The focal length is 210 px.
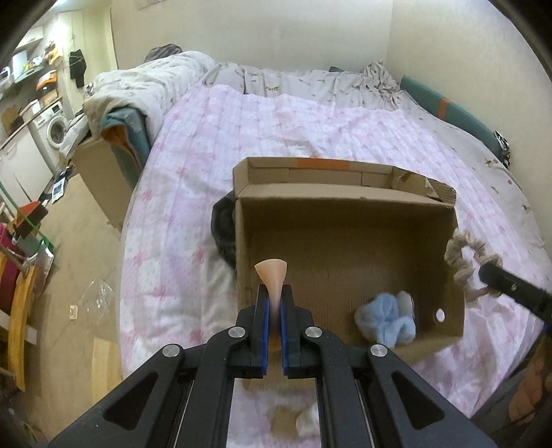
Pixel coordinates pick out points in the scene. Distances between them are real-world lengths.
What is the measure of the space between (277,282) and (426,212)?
241 mm

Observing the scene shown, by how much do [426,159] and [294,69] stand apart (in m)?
1.237

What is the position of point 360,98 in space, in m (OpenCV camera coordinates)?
(0.483, -0.765, 0.941)

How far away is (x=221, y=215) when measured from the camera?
1.033ft

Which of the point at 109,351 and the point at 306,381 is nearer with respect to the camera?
the point at 306,381

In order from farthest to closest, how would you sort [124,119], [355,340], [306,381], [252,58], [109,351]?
1. [252,58]
2. [109,351]
3. [124,119]
4. [355,340]
5. [306,381]

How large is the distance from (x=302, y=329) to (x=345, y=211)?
0.576 ft

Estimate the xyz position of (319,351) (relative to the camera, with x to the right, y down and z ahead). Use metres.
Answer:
(0.017, 0.043, 0.068)

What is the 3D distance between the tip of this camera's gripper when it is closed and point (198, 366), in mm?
74

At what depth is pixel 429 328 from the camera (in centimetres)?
24.1

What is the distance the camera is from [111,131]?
30.0 cm

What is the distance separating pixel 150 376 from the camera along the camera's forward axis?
5.1 centimetres

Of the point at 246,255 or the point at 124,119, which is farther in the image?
the point at 124,119

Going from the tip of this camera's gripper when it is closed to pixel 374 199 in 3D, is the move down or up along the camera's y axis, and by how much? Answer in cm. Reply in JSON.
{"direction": "up", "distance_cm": 7.1}

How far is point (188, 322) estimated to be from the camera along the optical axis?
0.861 feet

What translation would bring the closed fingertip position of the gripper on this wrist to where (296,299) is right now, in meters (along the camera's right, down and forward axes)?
(0.030, 0.052, 0.142)

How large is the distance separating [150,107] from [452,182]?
2.771 ft

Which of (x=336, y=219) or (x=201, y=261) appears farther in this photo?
(x=201, y=261)

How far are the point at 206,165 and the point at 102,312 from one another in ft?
2.802

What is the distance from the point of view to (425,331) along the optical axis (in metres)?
0.244

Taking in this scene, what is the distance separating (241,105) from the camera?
0.667 m

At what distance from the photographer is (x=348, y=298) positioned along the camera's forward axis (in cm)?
27.4

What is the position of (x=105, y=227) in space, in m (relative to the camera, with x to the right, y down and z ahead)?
(-0.986, -0.038, 0.956)

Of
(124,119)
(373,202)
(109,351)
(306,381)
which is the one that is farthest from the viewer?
(109,351)

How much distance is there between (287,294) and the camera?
106 mm

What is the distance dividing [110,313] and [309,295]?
0.922 m

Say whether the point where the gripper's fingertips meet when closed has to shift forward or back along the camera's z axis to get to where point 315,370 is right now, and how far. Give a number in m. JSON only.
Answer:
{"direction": "back", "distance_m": 0.066}
